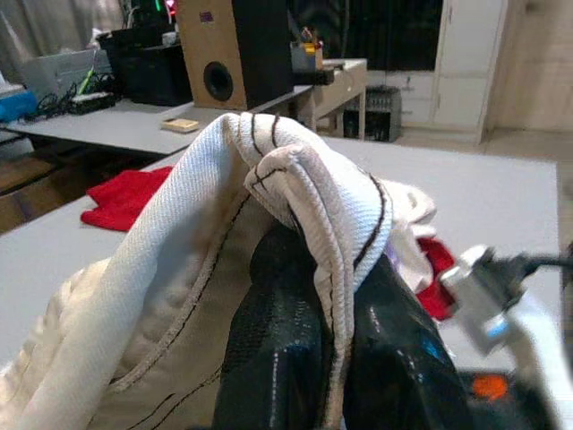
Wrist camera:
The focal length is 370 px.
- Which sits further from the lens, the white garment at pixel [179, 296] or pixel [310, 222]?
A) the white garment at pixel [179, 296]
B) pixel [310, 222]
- A)
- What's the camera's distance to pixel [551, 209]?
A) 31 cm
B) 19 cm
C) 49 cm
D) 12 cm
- C)
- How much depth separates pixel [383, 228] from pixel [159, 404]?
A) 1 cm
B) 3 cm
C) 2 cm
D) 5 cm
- B)
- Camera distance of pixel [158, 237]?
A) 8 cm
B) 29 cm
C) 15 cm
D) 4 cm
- A)
